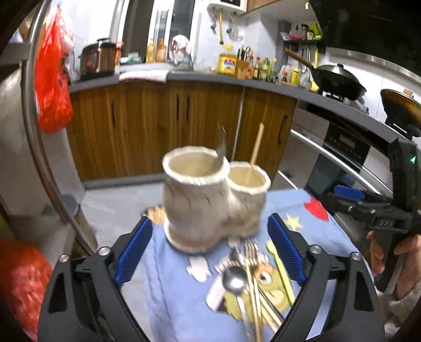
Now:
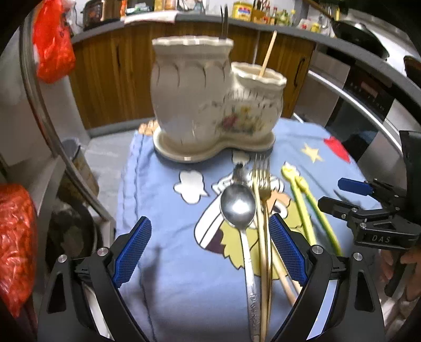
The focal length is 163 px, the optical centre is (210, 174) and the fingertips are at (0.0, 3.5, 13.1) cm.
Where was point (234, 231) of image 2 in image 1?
[233, 297]
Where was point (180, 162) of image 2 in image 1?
[189, 252]
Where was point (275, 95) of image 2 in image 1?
[259, 200]
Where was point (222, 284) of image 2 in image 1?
[228, 331]
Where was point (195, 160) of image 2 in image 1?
[200, 249]
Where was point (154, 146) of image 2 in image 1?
[166, 238]
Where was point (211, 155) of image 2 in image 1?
[212, 243]
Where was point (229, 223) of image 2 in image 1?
[229, 292]
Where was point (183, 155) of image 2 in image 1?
[190, 246]
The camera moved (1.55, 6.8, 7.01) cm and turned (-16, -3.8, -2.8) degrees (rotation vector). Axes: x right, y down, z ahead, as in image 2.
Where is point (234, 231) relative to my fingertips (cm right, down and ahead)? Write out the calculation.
In image 1: (233, 297)
Lens distortion: too large to triangulate
Estimated depth ~ 16.1 cm
Right of the camera ~ 2.5 cm
Down from the camera ~ 6.0 cm
Offset = (right, down, depth) - fingertips = (2.5, 6.0, 16.1) - (0.0, 3.5, 13.1) = (2.5, 2.5, 3.0) cm
If I closed now, would that point be between the fingertips? no
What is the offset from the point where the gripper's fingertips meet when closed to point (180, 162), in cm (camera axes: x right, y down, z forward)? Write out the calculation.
In image 1: (189, 252)
Lens distortion: too large to triangulate
Estimated depth ~ 19.4 cm
Right of the camera = (x - centre x) * depth / focal length = (180 - 210) * 19.4 / 163 = -3.6 cm
Down from the camera = (y - centre y) * depth / focal length = (162 - 174) * 19.4 / 163 = -1.4 cm
Offset = (right, down, depth) - fingertips = (-3.6, -1.4, 19.4) - (0.0, 3.5, 13.1) = (-3.6, -4.9, 6.3) cm
If I closed now, would that point be between the fingertips? no
